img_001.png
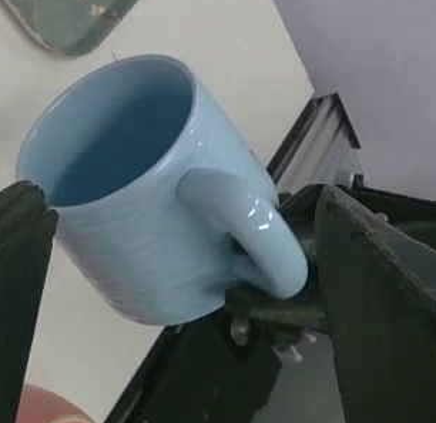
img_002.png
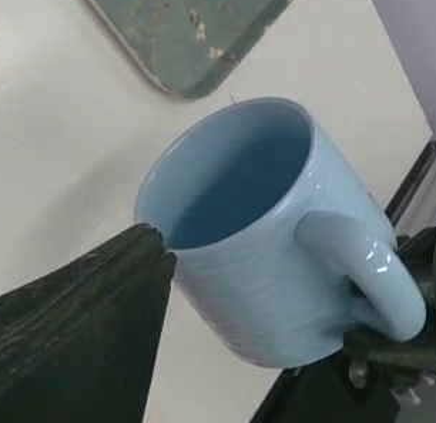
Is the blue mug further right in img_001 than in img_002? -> no
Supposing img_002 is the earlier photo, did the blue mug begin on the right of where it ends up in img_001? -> yes
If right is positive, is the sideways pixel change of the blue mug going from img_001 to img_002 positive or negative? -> positive
